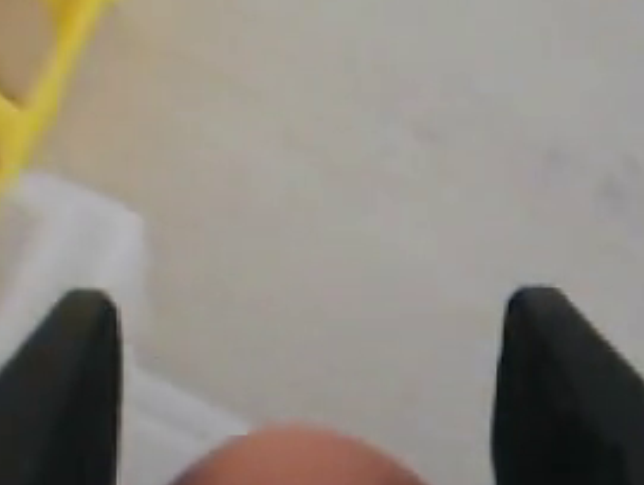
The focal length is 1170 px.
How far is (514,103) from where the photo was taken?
0.249 meters

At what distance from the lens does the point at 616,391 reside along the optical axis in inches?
3.83

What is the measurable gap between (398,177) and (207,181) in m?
0.039

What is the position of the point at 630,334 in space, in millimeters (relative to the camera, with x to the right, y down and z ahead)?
(60, 17, 235)

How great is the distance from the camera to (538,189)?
0.799 feet

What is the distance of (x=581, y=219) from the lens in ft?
0.795

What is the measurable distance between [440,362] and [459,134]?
0.048 metres

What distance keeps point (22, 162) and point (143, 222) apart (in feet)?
0.087

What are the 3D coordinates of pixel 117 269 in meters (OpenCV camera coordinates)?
(-0.040, 0.005, 0.232)

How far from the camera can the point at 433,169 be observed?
0.243m

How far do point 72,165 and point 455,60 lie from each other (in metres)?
0.084

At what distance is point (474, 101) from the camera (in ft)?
0.817

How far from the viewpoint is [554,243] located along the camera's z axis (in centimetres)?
24.1

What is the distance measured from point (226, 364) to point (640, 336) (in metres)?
0.081

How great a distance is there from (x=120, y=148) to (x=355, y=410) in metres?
0.156

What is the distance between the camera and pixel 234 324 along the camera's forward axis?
0.229 metres

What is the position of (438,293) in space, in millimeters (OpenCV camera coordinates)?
(23, 10, 236)

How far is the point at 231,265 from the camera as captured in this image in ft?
0.771
